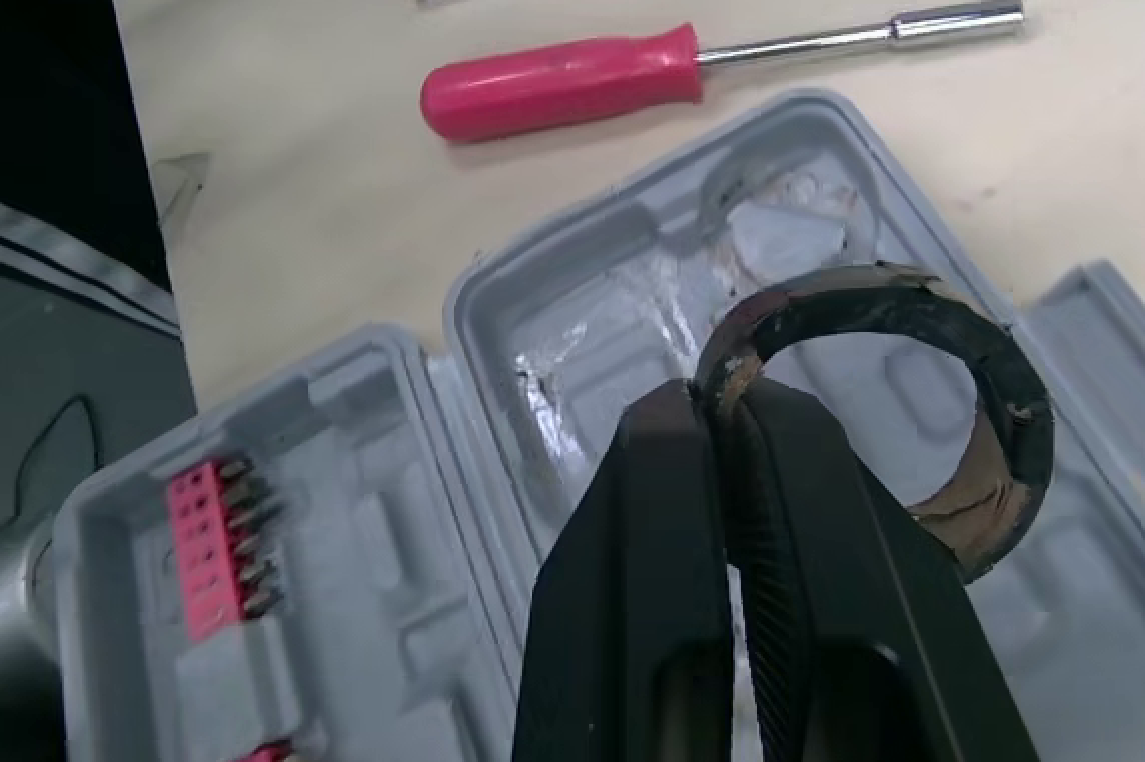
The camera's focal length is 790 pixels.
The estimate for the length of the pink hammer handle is 3.5 inches.
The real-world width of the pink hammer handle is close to 0.9 inches.
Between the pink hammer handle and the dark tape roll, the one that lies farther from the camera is the pink hammer handle.
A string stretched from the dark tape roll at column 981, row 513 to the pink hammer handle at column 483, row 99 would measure 7.9 inches.
